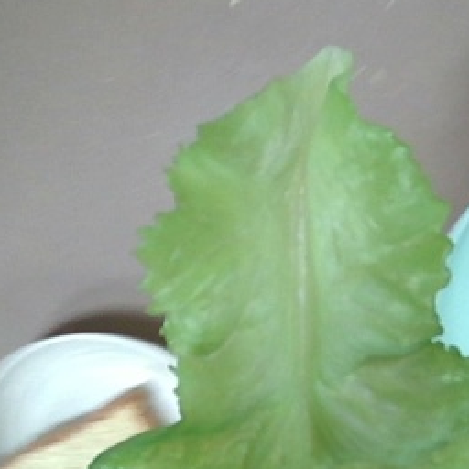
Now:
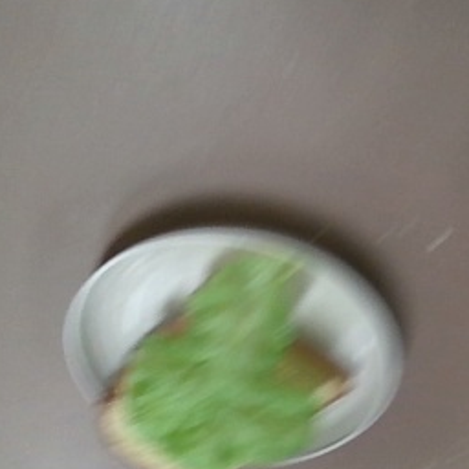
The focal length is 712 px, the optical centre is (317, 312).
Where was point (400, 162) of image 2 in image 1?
hidden
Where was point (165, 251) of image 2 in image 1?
[99, 351]
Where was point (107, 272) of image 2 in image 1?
[37, 350]
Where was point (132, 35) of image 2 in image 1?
[135, 156]
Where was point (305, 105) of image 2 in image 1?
hidden
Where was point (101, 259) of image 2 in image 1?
[39, 340]
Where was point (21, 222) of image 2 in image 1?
out of view
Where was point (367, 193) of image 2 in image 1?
hidden
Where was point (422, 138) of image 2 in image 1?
hidden
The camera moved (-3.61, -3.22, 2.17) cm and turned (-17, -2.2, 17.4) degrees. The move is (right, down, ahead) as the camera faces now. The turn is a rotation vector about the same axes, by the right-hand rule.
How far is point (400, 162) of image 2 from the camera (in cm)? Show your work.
Same point in image 1: hidden, so can't triangulate
Estimated depth ≈ 36.7 cm
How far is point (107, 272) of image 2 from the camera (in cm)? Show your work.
Same point in image 1: (37, 350)
Lens distortion: small
Corrected for the turn = (37, 350) rotated by (17, 2.2, -17.4) degrees = (57, 219)
Disparity in y = 219 - 272 = -53 px
Pixels from centre = 219 - 312 = -93 px
Depth = (focal length × move down - pixels from centre × move ahead) / disparity = (712 × (-3.22) - (-93) × 2.17) / (-53) = (-2292.64 - (-201.81)) / (-53) = -2090.83 / (-53) = 39.4 cm
